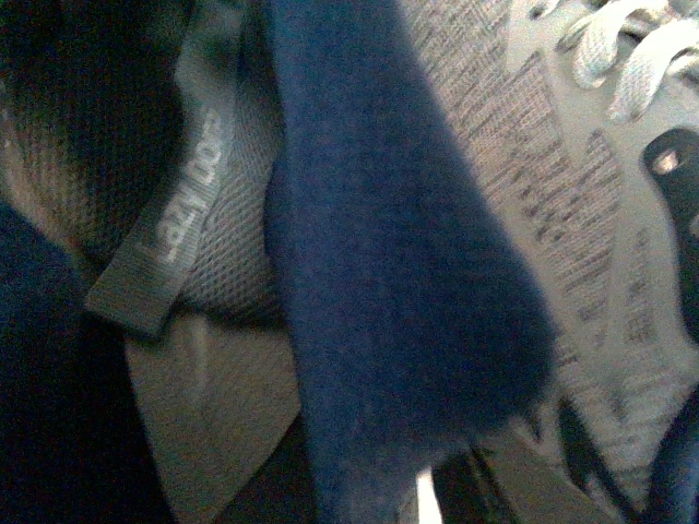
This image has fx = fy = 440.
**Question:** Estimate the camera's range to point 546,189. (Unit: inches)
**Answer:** 3.8 in

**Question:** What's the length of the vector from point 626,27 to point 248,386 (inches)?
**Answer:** 4.5 in

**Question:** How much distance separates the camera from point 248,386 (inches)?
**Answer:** 4.1 in

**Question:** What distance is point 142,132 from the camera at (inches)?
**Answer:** 4.3 in

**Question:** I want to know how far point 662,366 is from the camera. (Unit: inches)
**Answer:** 3.1 in

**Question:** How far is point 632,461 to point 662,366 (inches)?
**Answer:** 0.7 in

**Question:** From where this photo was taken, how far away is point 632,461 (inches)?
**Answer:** 3.2 in

